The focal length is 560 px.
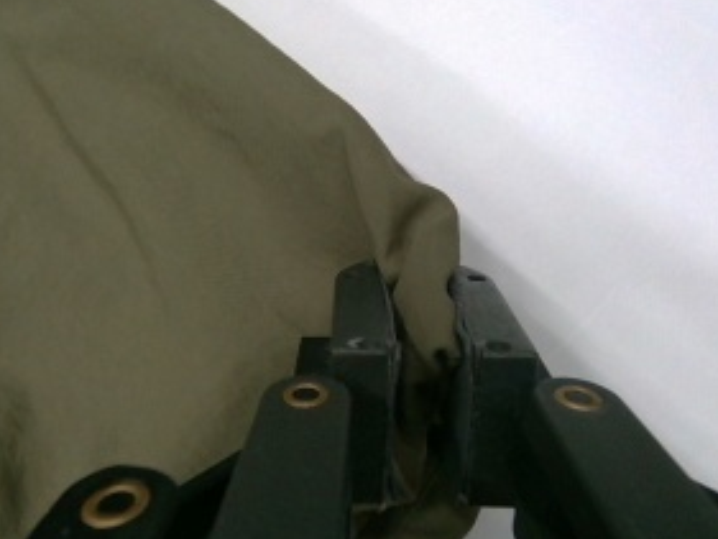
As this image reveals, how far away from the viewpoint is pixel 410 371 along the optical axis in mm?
92

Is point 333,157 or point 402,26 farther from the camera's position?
point 402,26

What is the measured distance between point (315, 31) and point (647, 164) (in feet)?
0.358

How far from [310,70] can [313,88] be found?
22 mm

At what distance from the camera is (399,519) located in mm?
92

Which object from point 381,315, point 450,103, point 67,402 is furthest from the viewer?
point 450,103

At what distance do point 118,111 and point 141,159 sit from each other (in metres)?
0.021

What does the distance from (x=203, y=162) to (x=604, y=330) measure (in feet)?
0.368

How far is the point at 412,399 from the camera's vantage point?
92 mm

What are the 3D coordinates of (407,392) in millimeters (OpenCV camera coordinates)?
(8, 20, 92)

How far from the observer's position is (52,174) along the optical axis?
0.152 meters

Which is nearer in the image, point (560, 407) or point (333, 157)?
point (560, 407)

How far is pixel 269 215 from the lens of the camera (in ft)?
0.446

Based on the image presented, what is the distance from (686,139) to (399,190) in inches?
3.87

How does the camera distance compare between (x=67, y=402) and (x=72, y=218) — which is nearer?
(x=67, y=402)

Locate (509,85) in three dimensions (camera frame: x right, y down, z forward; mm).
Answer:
(46, -56, 169)

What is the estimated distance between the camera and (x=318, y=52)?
0.576 ft

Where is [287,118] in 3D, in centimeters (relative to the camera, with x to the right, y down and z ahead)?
(-1.9, -3.9, 14.4)

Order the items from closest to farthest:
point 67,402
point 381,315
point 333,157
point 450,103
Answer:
point 381,315 → point 67,402 → point 333,157 → point 450,103

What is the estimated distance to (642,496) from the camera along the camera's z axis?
55mm

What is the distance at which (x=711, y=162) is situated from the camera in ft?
0.517

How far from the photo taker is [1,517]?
10.2 centimetres

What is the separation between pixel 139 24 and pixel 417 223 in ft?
0.383
